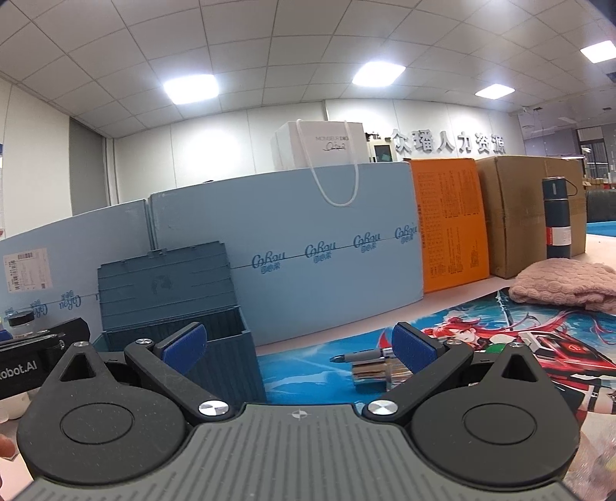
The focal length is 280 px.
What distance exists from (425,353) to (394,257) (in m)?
0.44

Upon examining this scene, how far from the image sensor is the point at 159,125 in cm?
365.4

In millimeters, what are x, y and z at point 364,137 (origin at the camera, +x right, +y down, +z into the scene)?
(127, -224, 506)

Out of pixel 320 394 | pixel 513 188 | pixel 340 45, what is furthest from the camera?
pixel 340 45

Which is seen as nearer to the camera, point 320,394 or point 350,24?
point 320,394

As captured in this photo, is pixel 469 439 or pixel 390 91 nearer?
pixel 469 439

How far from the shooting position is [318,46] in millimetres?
2377

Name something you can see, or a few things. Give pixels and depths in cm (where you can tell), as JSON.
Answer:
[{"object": "orange carton", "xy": [451, 227], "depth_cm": 55.6}, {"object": "pink knitted cloth", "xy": [566, 283]}, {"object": "brown cardboard box", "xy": [516, 212], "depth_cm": 50.2}, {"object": "colourful printed anime desk mat", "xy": [539, 339]}, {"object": "dark blue steel flask", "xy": [560, 218]}, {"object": "grey marker pen", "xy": [362, 357], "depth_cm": 28.8}]

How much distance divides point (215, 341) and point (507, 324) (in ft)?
1.33

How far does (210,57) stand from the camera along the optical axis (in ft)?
7.37

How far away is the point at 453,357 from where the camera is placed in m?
0.07

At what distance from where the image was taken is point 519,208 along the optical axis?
19.70 inches

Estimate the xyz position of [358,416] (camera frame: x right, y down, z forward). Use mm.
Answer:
(13, 36, 56)

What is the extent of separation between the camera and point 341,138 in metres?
0.49

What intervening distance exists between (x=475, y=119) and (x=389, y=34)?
3213 mm

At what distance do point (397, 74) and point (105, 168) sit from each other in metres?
4.32

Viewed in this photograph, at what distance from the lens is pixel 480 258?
1.848ft

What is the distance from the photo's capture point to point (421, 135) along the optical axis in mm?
4122
